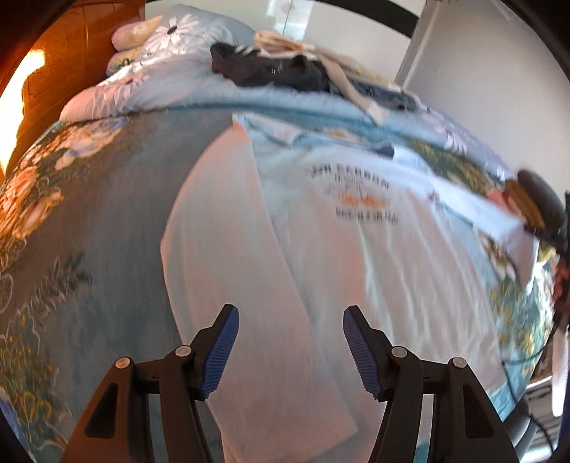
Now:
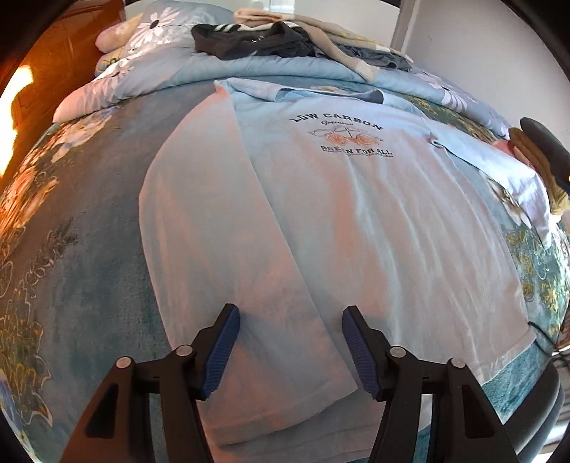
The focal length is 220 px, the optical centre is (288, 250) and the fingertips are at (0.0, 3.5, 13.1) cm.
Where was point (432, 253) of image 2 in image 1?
[423, 321]
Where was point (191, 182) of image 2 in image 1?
[214, 240]
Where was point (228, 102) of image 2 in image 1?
[248, 145]
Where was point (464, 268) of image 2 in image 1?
[448, 331]
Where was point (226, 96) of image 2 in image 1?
[245, 137]
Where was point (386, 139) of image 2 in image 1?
[393, 200]
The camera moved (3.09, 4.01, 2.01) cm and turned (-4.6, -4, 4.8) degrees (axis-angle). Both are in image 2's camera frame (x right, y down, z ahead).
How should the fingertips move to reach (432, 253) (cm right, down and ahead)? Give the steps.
In image 1: (423, 321)
Lens distortion: too large to triangulate
Depth by eye ≈ 14.9 cm
Right of the camera ≈ 11.6 cm
Down from the camera ≈ 0.2 cm
Offset = (right, down, depth) - fingertips = (11.6, 0.2, 14.9) - (0.0, 3.5, 13.1) = (11.6, -3.3, 1.8) cm
Between the fingers? no
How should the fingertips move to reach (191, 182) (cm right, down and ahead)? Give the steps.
In image 1: (214, 240)
Lens distortion: too large to triangulate
Depth by eye ≈ 16.0 cm
Right of the camera ≈ -7.8 cm
Down from the camera ≈ -5.5 cm
Offset = (right, down, depth) - fingertips = (-7.8, -5.5, 16.0) - (0.0, 3.5, 13.1) = (-7.8, -9.0, 2.9) cm
Between the fingers? no
